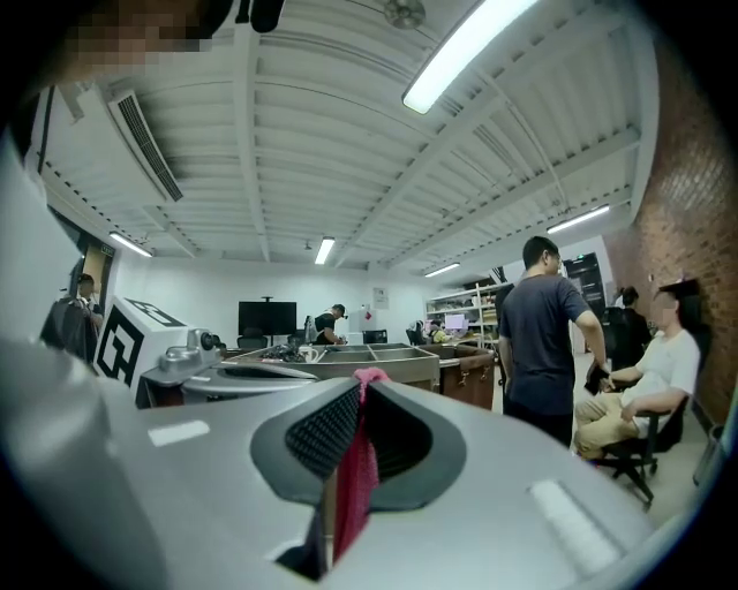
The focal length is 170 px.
### Point (415, 417) — depth?
The depth of point (415, 417) is 6.3 cm.

